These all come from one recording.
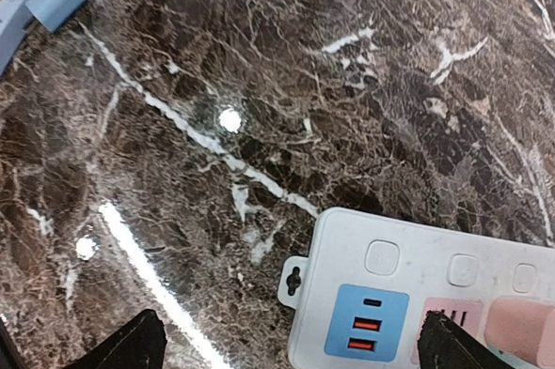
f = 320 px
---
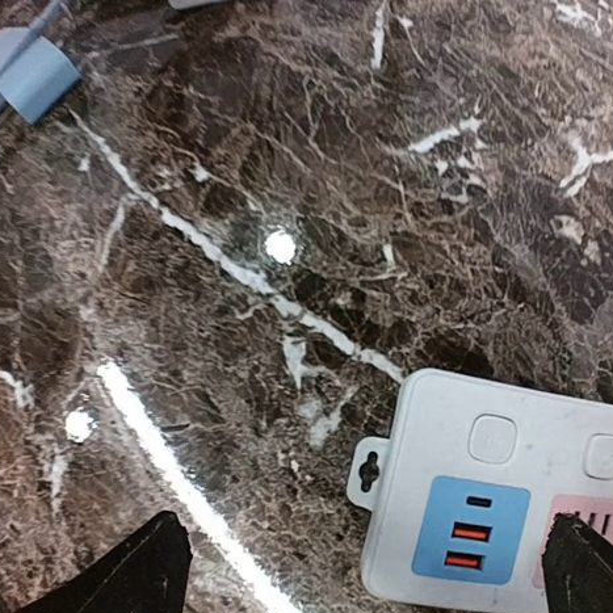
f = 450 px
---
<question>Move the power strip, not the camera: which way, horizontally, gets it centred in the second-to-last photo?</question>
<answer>left</answer>
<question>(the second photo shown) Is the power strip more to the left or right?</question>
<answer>right</answer>
